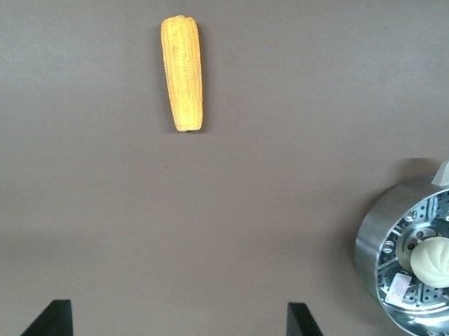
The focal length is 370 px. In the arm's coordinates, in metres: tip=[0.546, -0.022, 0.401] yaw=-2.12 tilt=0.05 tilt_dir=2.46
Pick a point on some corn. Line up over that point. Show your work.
Corn: pixel (178, 30)
Going straight down, the gripper lands at: (199, 172)
Gap right in the picture ~ -0.024 m
Gap up in the picture ~ 0.199 m
Picture right, in the arm's axes = (cos(yaw), sin(yaw)) = (cos(-2.12), sin(-2.12)) = (-0.522, -0.853)
Picture up, in the arm's axes = (-sin(yaw), cos(yaw)) = (0.853, -0.522)
Move = gap right * picture right + gap up * picture up = -0.024 * (-0.522, -0.853) + 0.199 * (0.853, -0.522) = (0.182, -0.083) m
Target = tip + move = (0.546, -0.022) + (0.182, -0.083) = (0.728, -0.105) m
Length of the move = sqrt(0.182**2 + (-0.083)**2) = 0.200 m
Lined up before the move (within 0.02 m)? 0.200 >= 0.02, so no
